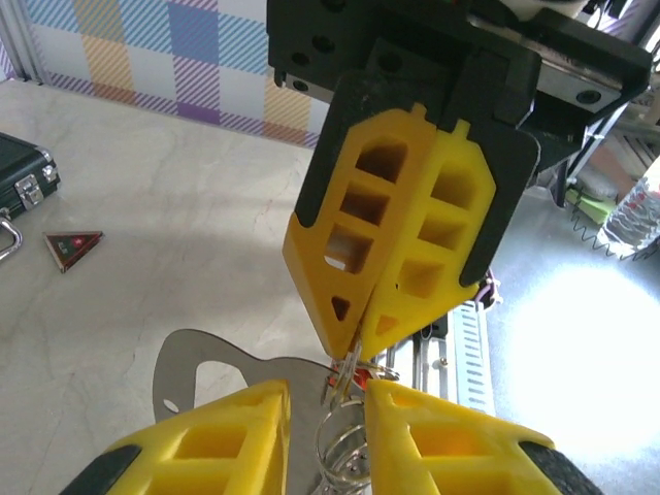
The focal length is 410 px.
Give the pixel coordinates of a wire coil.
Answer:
[345,449]

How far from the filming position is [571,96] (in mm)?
113

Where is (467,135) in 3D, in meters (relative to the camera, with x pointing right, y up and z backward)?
(0.034, 0.027, -0.095)

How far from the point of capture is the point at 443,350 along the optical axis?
468 mm

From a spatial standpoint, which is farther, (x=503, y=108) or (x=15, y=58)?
(x=15, y=58)

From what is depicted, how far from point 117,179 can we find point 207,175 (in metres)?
0.128

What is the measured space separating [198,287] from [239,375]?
0.124 m

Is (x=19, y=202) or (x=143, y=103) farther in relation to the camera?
(x=143, y=103)

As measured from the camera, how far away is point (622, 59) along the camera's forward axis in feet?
0.340

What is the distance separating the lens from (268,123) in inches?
31.18

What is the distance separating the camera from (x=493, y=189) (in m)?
0.097

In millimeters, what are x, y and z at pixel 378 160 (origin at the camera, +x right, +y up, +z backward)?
(14, 22, -102)

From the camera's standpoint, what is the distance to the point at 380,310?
10.0 centimetres

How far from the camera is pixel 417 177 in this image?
0.095 meters

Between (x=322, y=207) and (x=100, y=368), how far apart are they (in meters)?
0.388

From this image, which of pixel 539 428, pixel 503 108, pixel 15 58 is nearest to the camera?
pixel 503 108

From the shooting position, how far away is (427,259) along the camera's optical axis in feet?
0.324

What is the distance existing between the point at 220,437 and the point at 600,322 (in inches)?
24.07
